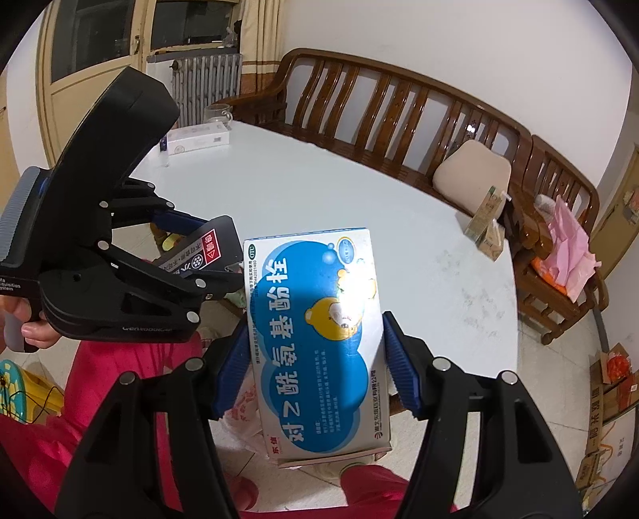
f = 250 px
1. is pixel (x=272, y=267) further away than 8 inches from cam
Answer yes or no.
No.
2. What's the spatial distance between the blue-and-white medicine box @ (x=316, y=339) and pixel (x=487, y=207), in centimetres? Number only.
51.8
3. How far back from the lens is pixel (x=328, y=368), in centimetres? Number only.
9.7
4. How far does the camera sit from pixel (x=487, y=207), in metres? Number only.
0.439
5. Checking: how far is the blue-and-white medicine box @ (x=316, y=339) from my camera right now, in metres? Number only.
0.100
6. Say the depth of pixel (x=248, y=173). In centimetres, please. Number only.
52.6
